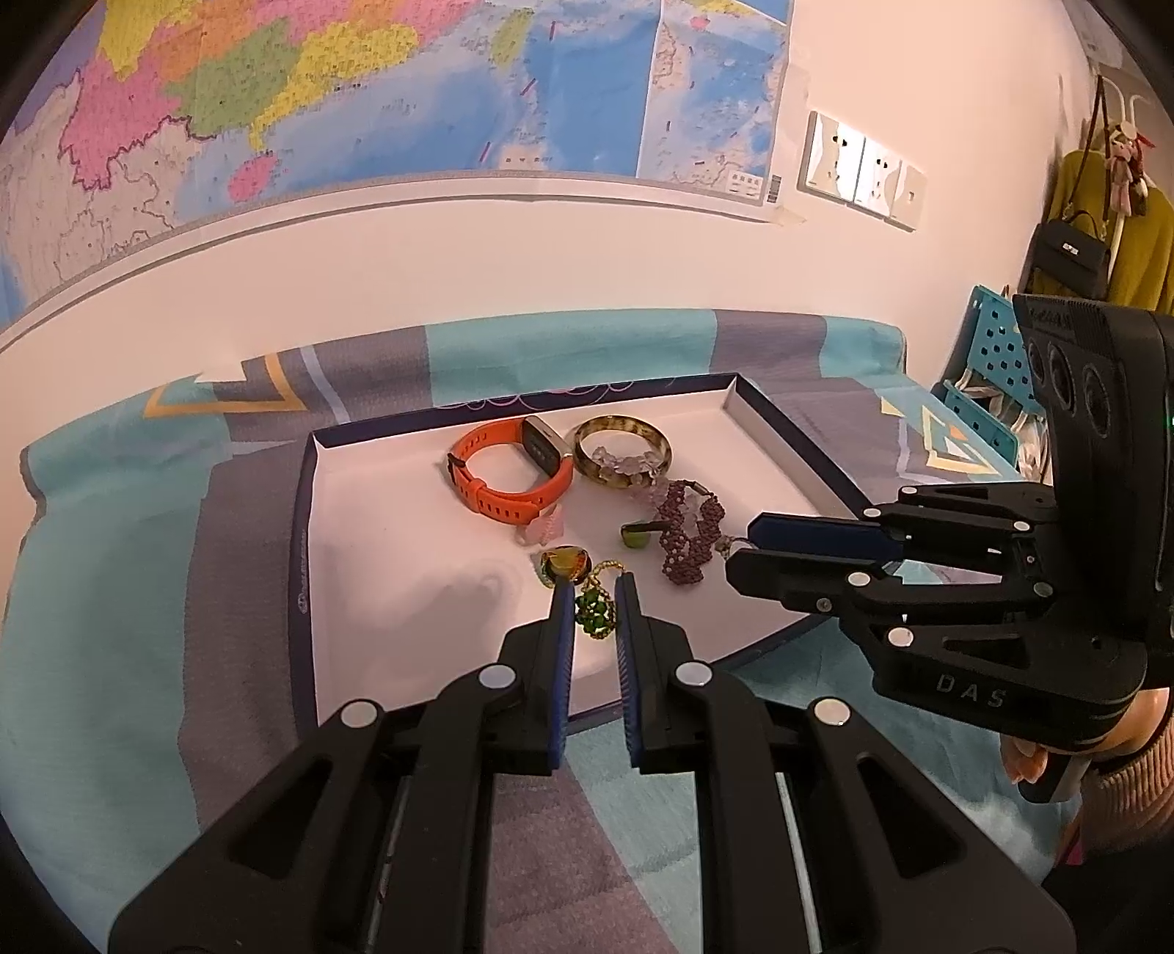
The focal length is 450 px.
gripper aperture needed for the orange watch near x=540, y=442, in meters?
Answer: 0.062
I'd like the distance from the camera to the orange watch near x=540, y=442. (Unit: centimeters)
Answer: 25.3
